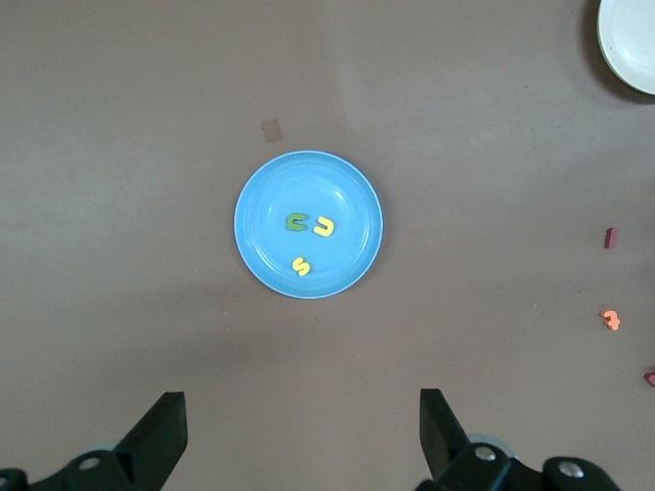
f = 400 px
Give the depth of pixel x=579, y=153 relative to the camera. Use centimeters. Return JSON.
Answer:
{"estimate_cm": 53.7}
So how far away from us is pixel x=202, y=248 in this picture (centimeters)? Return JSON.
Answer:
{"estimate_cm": 56.2}
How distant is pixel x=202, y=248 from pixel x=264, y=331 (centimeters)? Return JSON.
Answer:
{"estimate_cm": 15.0}
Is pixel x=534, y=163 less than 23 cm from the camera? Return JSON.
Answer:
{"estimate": false}
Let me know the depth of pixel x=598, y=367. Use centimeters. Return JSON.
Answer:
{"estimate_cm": 57.6}
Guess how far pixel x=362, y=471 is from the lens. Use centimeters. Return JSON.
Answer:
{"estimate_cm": 60.5}
